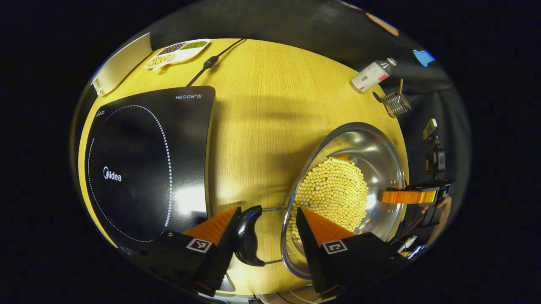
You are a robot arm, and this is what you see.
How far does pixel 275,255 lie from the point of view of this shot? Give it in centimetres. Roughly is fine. Close to 15 centimetres.
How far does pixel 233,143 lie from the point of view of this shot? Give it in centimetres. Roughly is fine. Close to 18 centimetres.
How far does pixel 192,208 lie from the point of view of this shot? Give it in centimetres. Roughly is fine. Close to 11 centimetres.
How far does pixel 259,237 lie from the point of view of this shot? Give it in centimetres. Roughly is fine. Close to 15 centimetres.
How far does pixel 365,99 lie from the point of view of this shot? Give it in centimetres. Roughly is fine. Close to 30 centimetres.
